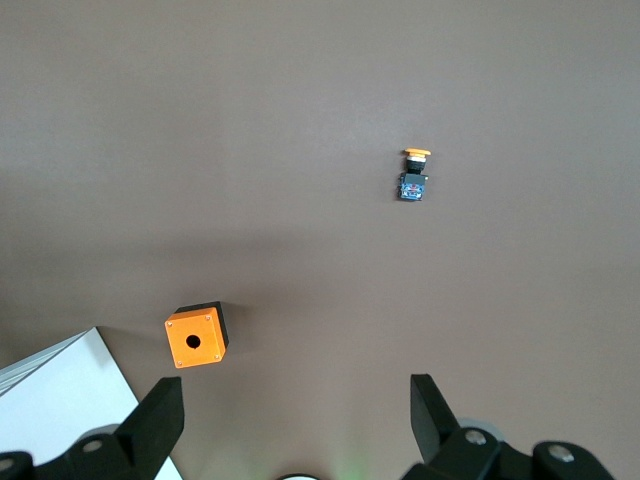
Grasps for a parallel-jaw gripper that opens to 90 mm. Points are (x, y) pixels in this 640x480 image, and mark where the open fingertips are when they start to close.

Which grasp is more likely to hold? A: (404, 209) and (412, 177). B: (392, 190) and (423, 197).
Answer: B

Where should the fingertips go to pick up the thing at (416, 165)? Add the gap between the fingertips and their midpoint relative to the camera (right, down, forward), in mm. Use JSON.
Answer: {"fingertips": [[395, 171], [428, 178]], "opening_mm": 55, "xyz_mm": [140, -104, 605]}

